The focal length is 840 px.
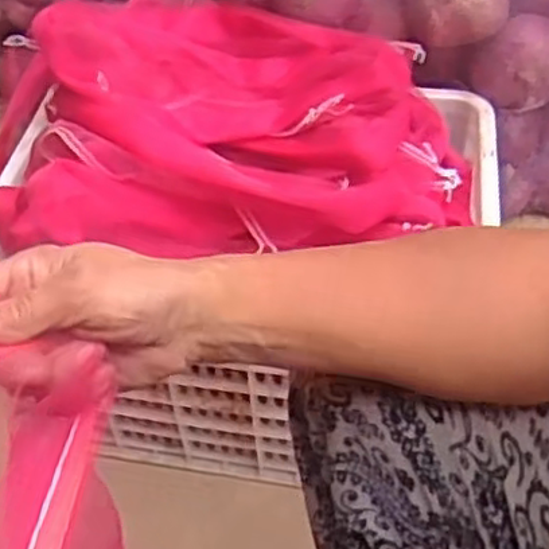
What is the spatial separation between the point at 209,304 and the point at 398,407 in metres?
0.13

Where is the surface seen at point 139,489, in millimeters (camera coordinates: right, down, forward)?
(-149, 231, 932)

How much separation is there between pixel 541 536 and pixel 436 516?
0.177 ft

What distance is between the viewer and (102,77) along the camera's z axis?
0.77 meters

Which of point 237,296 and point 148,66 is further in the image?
point 148,66

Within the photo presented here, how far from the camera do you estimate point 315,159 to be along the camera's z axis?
753 millimetres

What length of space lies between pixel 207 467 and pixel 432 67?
0.50 meters

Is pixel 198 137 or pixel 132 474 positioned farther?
pixel 132 474

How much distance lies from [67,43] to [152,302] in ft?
1.46

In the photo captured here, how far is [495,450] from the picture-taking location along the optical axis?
48.3 centimetres

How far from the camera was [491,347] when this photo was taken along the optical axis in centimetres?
44.9

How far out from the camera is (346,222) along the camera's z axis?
723 millimetres

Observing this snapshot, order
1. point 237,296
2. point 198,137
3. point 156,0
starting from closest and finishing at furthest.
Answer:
point 237,296 < point 198,137 < point 156,0

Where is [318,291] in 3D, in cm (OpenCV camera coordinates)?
(2.1, 0.8, 43.7)

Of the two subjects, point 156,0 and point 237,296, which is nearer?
point 237,296

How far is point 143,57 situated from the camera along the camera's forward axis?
800mm

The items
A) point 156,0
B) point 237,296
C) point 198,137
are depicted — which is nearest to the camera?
point 237,296

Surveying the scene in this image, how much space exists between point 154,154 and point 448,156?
326 mm

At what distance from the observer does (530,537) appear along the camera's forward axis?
0.48 m

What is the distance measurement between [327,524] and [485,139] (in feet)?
1.51

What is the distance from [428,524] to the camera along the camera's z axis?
1.632 feet

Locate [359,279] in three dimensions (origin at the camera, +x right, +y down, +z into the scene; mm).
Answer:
(43, 1, 444)

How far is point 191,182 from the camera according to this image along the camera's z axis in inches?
28.63
